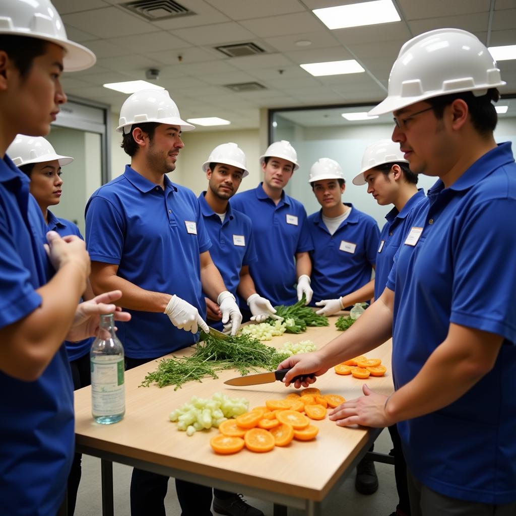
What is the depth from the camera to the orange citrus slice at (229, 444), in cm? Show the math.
Edges: (210, 442), (244, 447)
Actual span across the view ~ 9.4 cm
Span in the image = sqrt((244 - 210)**2 + (447 - 442)**2) = 34 px
Focal length ~ 500 px
Depth = focal length * actual span / span in the image = 500 * 9.4 / 34 = 138.2 cm
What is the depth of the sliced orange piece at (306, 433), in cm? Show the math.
Edges: (294, 438), (318, 430)
Actual span across the view ~ 7.4 cm
Span in the image = sqrt((318 - 294)**2 + (438 - 430)**2) = 25 px
Depth = focal length * actual span / span in the image = 500 * 7.4 / 25 = 148.0 cm
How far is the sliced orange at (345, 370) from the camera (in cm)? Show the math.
Edges: (334, 367), (352, 370)
Actual span across the view ~ 7.7 cm
Span in the image = sqrt((352 - 334)**2 + (370 - 367)**2) = 18 px
Depth = focal length * actual span / span in the image = 500 * 7.7 / 18 = 213.9 cm
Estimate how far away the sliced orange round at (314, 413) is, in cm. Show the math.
Edges: (304, 412), (326, 412)
Actual span across the view ~ 7.1 cm
Span in the image = 326 - 304 = 22 px
Depth = focal length * actual span / span in the image = 500 * 7.1 / 22 = 161.4 cm
